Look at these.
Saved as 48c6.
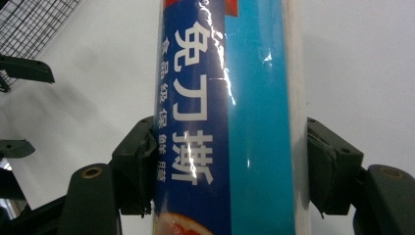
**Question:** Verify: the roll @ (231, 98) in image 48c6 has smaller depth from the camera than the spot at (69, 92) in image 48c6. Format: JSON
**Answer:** {"answer": true}

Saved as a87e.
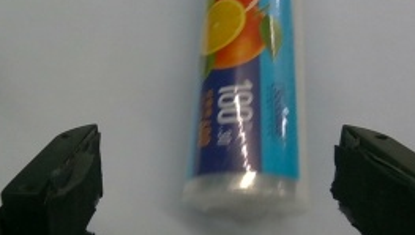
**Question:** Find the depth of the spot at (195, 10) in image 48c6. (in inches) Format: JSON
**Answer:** {"answer_in": 2.7}

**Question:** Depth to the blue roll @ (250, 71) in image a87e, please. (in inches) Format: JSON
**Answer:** {"answer_in": 6.7}

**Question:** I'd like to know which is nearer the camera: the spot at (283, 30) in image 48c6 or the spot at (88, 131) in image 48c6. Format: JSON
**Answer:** {"answer": "spot at (283, 30) in image 48c6"}

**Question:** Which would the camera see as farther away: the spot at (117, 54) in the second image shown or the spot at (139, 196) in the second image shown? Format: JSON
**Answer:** {"answer": "spot at (117, 54) in the second image shown"}

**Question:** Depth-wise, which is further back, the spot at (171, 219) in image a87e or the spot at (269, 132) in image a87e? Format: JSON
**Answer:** {"answer": "spot at (171, 219) in image a87e"}

